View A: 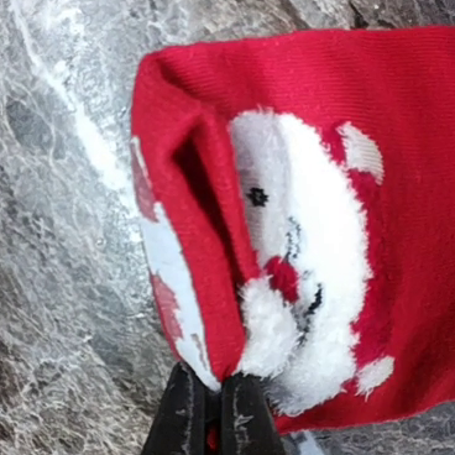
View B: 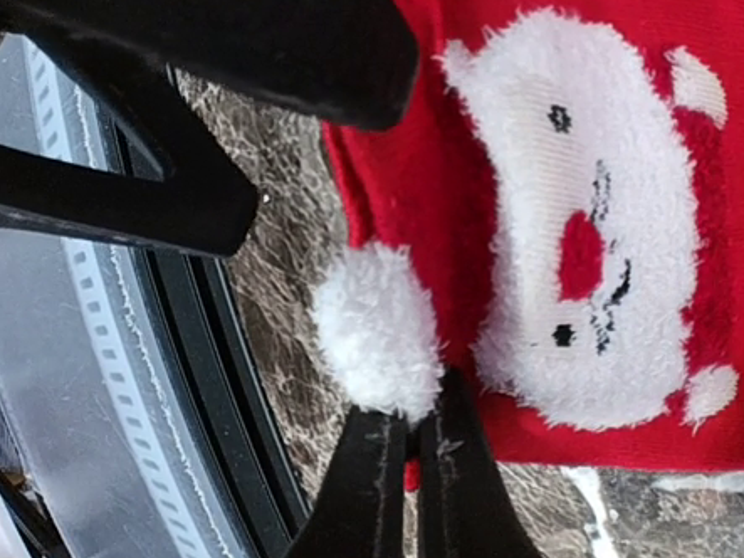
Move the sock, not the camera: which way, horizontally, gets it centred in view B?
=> Left.
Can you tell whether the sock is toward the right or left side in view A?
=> Right.
